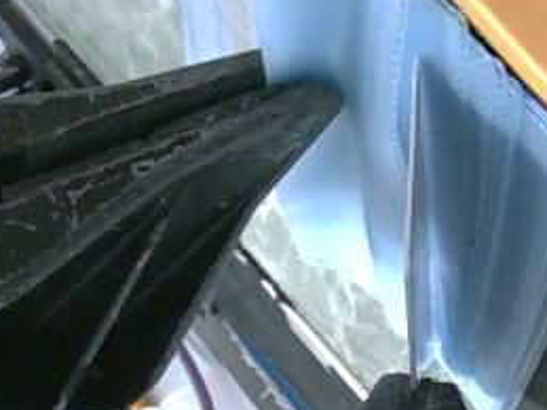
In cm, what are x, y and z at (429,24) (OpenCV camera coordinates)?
(2.7, -3.0, 15.5)

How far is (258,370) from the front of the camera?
0.399 metres

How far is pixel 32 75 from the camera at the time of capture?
51.8 centimetres

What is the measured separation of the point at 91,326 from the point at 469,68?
3.20 inches

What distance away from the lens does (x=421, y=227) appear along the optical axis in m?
0.176

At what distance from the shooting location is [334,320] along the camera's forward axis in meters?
0.300

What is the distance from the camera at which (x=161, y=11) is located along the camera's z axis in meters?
0.315

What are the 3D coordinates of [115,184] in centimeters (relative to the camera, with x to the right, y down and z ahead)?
(-2.5, -0.3, 15.8)

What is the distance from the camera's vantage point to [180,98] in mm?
169

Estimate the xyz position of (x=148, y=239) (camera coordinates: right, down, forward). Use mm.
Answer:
(-21, 6, 170)

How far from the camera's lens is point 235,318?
0.405m

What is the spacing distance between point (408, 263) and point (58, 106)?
2.73 inches

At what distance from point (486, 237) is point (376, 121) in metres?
0.032

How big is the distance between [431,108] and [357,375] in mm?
162

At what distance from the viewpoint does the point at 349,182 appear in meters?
0.200

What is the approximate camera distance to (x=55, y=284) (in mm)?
167
